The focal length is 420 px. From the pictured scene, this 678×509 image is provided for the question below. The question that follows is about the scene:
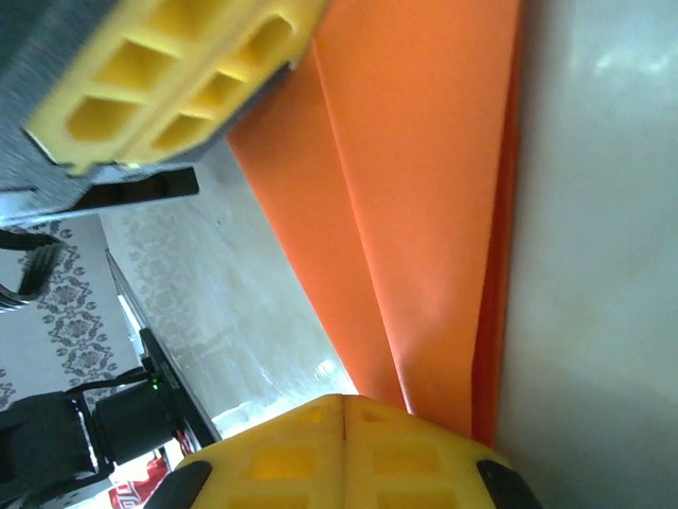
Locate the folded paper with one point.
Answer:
(413, 191)

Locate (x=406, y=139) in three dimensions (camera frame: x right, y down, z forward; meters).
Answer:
(0.011, -0.019, 0.066)

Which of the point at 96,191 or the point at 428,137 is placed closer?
the point at 428,137

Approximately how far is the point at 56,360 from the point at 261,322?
0.630m

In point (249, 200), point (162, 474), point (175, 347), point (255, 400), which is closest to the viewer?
point (249, 200)

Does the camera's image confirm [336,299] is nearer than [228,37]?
No

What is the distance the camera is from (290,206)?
0.329 feet

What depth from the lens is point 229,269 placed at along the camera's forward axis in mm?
164

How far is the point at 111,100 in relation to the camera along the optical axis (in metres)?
0.063

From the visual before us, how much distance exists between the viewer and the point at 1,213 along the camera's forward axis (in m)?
0.065

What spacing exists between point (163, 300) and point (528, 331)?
0.300 metres

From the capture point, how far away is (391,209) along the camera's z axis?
2.87 inches

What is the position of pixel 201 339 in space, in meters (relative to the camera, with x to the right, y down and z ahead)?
(-0.081, 0.048, 0.246)

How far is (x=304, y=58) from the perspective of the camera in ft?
0.251

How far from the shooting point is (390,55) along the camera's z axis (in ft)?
0.205

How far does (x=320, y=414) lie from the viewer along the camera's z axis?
0.081 meters

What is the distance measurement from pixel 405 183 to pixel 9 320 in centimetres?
68.8

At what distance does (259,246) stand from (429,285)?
0.242 ft
